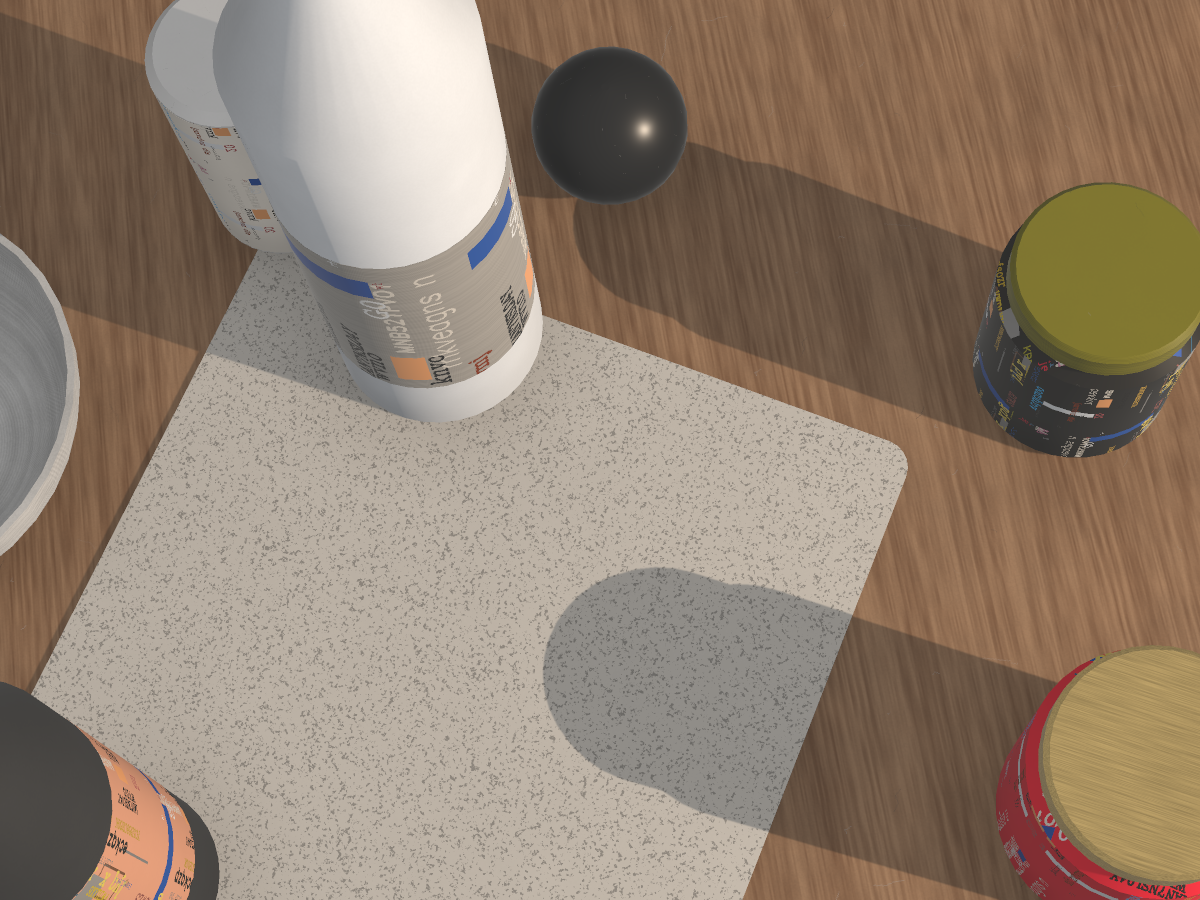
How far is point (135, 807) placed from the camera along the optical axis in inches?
27.31

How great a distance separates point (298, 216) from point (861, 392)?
0.901ft

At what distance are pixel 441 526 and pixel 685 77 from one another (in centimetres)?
23.4

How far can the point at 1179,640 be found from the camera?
81.7cm

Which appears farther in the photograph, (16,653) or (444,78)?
(16,653)

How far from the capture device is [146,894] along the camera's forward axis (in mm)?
717

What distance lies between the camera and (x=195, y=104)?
0.783 meters

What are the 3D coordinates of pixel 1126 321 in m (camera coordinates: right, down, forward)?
(0.194, -0.047, 0.755)

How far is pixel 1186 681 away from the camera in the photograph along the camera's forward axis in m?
0.702

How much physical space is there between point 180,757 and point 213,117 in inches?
10.04

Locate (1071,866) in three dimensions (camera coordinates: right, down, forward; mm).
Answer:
(163, 144, 707)

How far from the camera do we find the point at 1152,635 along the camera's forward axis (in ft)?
2.685

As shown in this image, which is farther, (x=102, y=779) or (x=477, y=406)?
(x=477, y=406)

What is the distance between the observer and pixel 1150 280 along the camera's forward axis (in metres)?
0.760

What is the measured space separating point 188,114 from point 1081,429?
0.369 metres

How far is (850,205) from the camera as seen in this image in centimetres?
89.0

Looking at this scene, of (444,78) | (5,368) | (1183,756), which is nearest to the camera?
(444,78)

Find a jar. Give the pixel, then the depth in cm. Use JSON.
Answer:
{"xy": [1089, 319], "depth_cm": 75.6}
